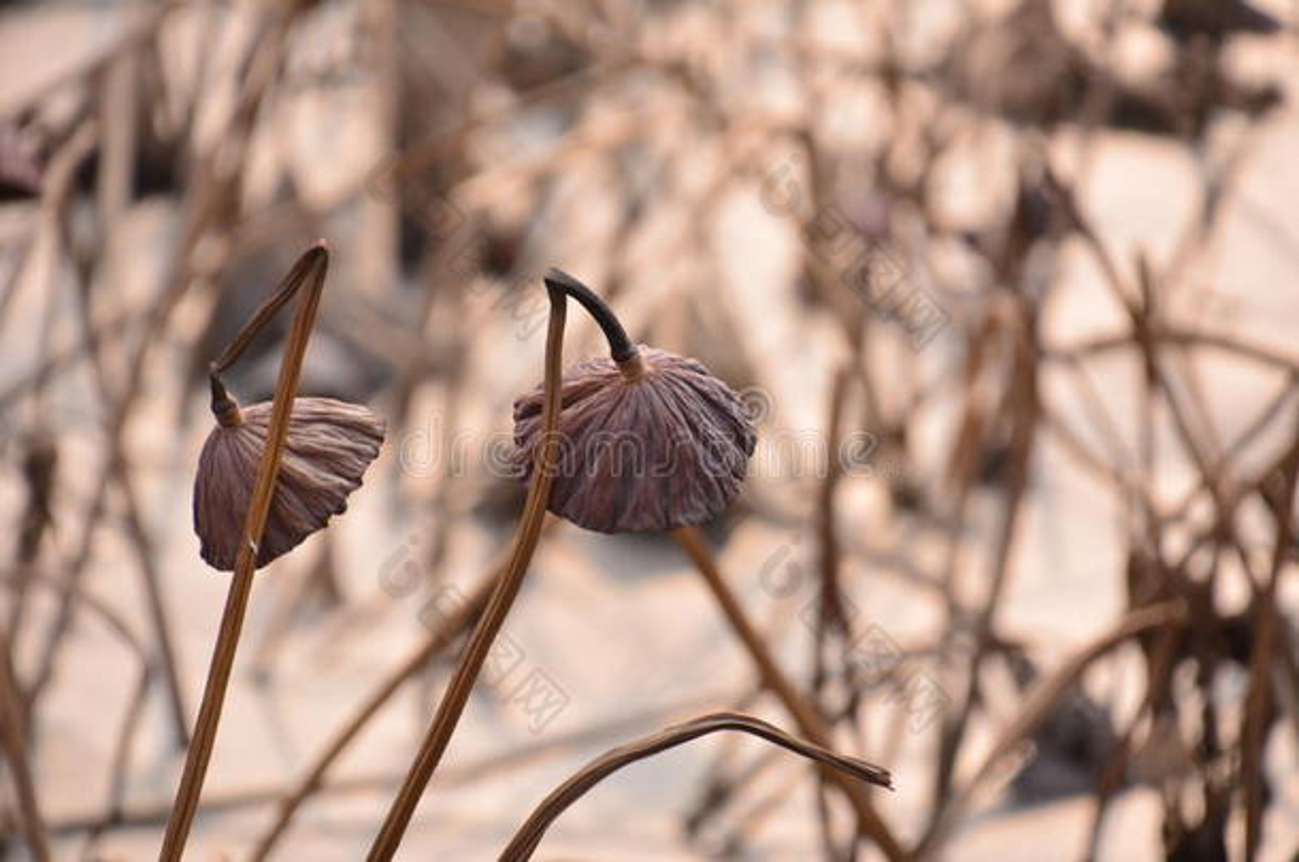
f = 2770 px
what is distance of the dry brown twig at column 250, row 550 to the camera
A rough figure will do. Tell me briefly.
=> Looks like 100 cm.
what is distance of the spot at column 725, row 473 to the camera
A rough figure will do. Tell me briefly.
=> Looks like 98 cm.
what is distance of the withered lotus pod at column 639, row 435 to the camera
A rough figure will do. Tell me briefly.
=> Looks like 98 cm.
